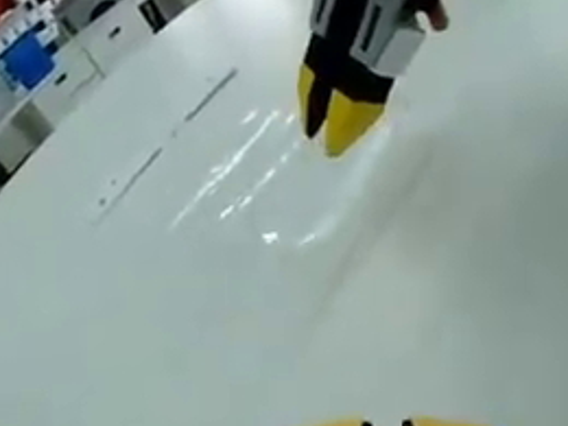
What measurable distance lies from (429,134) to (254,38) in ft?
1.519

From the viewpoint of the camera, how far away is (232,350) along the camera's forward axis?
0.972 ft

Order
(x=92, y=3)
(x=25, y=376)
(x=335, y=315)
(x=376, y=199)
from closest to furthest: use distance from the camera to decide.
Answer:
(x=335, y=315) < (x=376, y=199) < (x=25, y=376) < (x=92, y=3)

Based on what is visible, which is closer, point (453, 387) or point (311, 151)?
point (453, 387)

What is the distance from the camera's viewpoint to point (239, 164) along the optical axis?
17.75 inches

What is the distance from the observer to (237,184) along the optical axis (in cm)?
42.9

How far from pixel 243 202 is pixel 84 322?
0.643 ft

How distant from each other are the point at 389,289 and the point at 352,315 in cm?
2.7

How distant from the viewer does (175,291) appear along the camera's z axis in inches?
14.45

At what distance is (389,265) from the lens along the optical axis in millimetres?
278

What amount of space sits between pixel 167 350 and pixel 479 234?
0.763ft

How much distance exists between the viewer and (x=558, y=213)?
23.8cm

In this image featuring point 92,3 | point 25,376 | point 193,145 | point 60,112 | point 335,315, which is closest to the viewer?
point 335,315

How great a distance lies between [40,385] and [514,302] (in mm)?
414

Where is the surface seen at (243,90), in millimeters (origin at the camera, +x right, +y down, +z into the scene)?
(-55, -154, 576)

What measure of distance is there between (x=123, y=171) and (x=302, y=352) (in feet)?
1.388

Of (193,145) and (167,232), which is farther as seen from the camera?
(193,145)

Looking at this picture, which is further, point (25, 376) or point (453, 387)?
point (25, 376)

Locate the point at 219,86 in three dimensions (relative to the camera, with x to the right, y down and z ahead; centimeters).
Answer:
(-9.4, -17.4, 62.9)

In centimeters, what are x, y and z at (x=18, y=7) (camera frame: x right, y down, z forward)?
(-354.1, -251.5, 480.6)

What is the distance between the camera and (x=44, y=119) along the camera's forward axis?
6.911 ft

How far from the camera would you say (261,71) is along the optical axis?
59.9cm

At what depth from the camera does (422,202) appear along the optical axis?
30.0 centimetres
